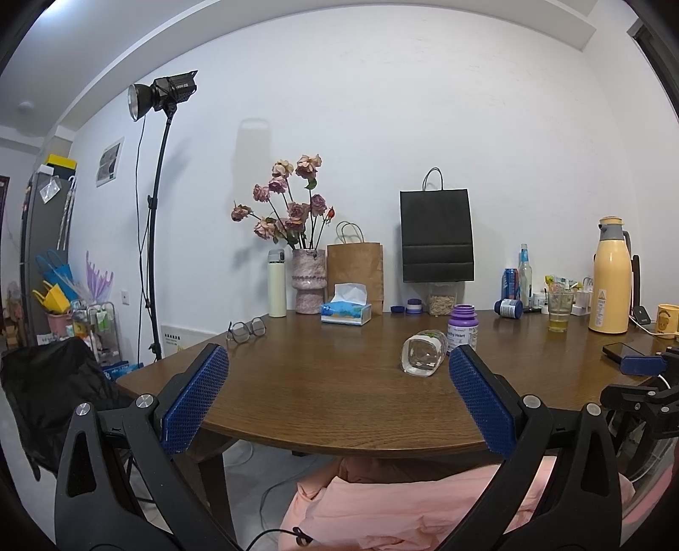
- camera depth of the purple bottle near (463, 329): 0.446 meters
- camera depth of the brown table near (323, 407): 0.304 meters
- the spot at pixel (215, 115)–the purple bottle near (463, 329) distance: 1.495 meters
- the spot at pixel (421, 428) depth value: 0.243 meters
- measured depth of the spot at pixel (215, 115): 1.136 meters
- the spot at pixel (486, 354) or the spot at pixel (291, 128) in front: the spot at pixel (486, 354)
